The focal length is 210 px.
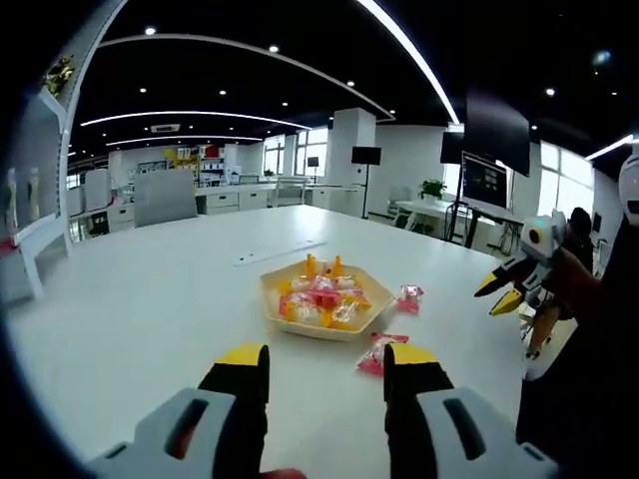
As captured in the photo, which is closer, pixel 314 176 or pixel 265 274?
pixel 265 274

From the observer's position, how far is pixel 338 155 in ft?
14.33

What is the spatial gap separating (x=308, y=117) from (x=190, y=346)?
19.101 feet

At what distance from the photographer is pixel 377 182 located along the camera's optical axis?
507.0cm

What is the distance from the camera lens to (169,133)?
14.672 feet

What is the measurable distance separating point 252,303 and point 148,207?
122.1 cm

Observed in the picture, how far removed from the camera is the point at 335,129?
14.086 feet

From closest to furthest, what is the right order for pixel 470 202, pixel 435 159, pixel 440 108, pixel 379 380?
pixel 379 380
pixel 470 202
pixel 440 108
pixel 435 159

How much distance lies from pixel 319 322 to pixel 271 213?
35.04 inches

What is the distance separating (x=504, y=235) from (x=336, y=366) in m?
4.73

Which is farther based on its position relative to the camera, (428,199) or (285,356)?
(428,199)

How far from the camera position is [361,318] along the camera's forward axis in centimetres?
27.4

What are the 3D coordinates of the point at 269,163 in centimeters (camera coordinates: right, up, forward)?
(-166.3, 235.4, 569.9)

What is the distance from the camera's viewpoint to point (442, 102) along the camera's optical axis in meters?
2.55

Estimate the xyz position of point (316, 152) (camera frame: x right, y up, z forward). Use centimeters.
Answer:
(-27.6, 254.0, 547.0)

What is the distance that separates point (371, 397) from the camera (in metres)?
0.17

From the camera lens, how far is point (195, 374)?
167 millimetres

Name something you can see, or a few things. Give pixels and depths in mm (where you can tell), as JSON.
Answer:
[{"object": "flat white strip", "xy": [278, 252], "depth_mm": 539}, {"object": "shallow tan bowl", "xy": [355, 330]}]
